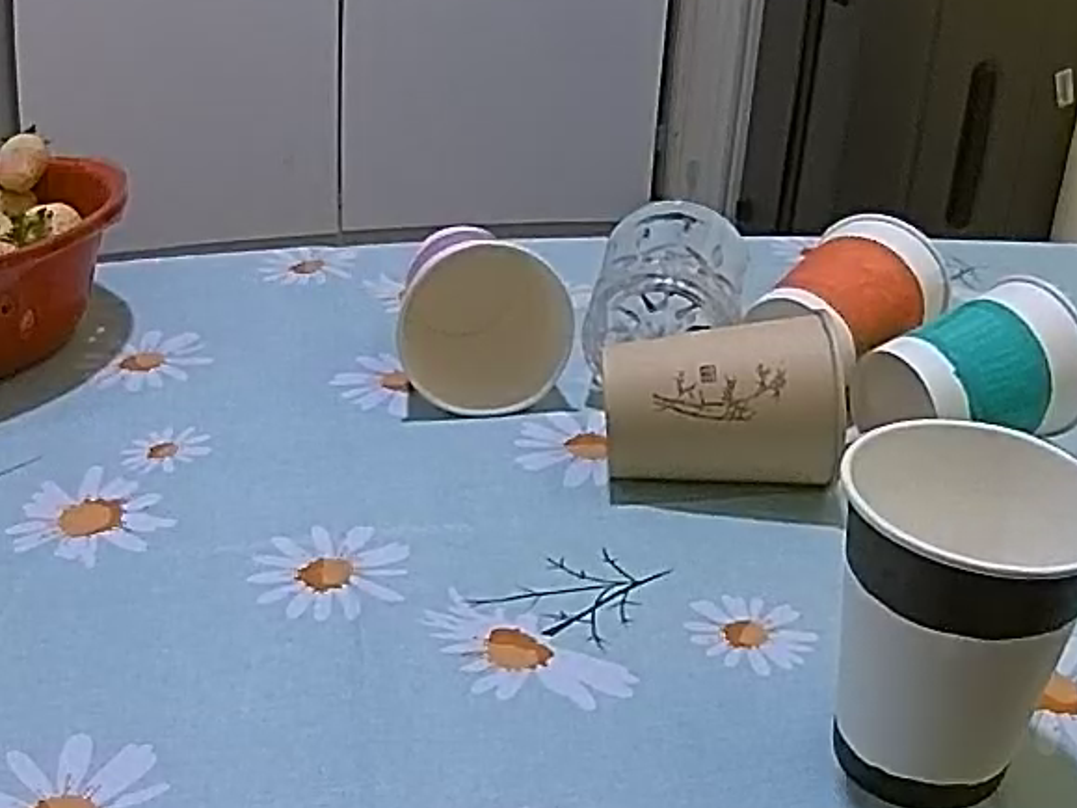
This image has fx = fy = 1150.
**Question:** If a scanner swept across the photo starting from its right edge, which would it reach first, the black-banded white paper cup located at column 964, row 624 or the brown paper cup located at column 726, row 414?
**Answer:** the black-banded white paper cup

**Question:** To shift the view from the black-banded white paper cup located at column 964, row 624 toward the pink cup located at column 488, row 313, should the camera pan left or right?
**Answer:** left

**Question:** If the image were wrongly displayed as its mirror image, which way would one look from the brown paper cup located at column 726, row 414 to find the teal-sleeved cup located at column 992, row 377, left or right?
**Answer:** left

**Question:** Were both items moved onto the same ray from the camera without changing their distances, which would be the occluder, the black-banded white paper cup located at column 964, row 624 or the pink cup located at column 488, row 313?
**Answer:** the black-banded white paper cup

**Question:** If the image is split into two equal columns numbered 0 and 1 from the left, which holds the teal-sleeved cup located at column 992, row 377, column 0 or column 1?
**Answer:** column 1

